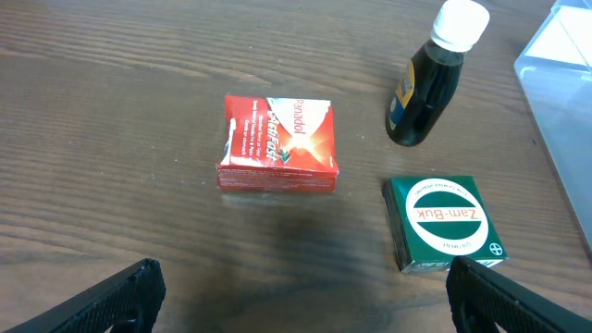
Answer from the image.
To center the bottle located at (426,88) on the tool axis, the gripper moves 3.7 inches right and 1.1 inches up.
The remaining forward travel before the fingers are even with the green Zam-Buk box located at (442,229) is 3.4 inches.
Measured left/right from the fingertips, the green Zam-Buk box located at (442,229) sits 3.8 inches right.
The left/right displacement of the red Panadol box located at (280,144) relative to the tool tip is 0.5 inches left.
